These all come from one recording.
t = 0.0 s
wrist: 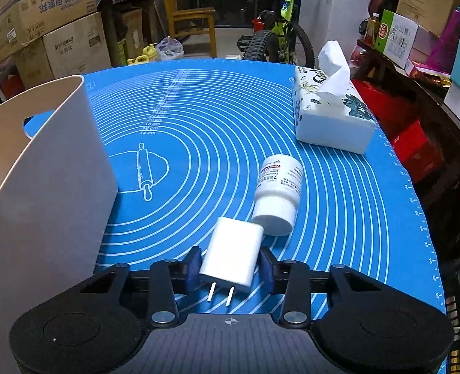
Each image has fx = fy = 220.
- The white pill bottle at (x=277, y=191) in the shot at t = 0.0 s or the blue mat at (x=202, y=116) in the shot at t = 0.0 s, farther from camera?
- the blue mat
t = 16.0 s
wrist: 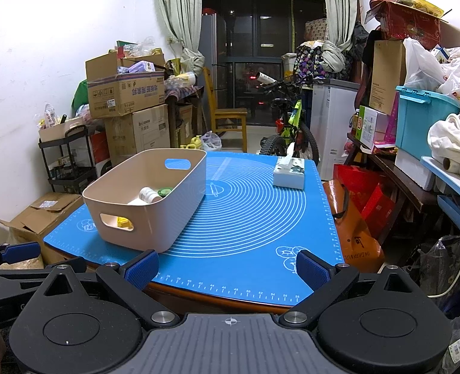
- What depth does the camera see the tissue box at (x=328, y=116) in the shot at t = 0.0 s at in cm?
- roughly 21.5 centimeters
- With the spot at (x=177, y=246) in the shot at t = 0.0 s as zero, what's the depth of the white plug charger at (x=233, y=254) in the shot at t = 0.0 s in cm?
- roughly -3.3 centimeters
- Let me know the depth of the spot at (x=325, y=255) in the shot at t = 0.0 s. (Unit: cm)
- roughly 16.5 centimeters
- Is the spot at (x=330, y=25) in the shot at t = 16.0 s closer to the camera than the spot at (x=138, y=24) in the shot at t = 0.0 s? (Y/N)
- N
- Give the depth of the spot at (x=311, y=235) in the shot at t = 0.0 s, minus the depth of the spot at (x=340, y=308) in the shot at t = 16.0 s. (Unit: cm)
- 12.4 centimeters
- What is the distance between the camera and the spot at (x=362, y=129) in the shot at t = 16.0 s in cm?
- roughly 111.8 centimeters
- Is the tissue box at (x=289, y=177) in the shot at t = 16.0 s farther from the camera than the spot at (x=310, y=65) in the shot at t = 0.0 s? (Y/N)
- N
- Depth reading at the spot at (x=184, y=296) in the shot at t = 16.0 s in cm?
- roughly 32.5 centimeters
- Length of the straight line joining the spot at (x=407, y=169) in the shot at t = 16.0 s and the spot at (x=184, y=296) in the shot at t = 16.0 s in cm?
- roughly 93.4 centimeters
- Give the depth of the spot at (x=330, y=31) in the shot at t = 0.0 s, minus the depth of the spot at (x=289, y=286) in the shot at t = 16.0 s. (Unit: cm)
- 60.8 centimeters
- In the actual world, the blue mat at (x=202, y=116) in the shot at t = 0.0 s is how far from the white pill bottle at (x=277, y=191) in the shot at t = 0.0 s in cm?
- roughly 17.1 centimeters
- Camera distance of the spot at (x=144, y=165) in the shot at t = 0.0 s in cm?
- roughly 22.9 centimeters
